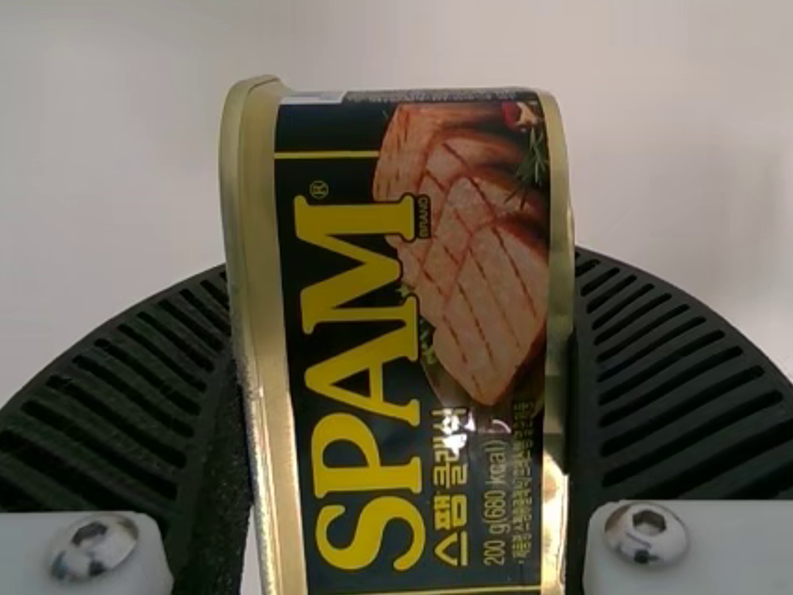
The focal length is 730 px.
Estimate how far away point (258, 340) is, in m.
0.10
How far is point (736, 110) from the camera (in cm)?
45.8
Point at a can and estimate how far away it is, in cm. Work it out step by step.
Location: (398, 221)
Edges: (239, 364), (570, 337)
Apparent size = sqrt((570 - 239)**2 + (364 - 337)**2) = 332 px
Real size ~ 4.7 cm
Depth = focal length * real size / apparent size = 730 * 4.7 / 332 = 10.3 cm
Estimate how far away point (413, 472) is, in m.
0.11
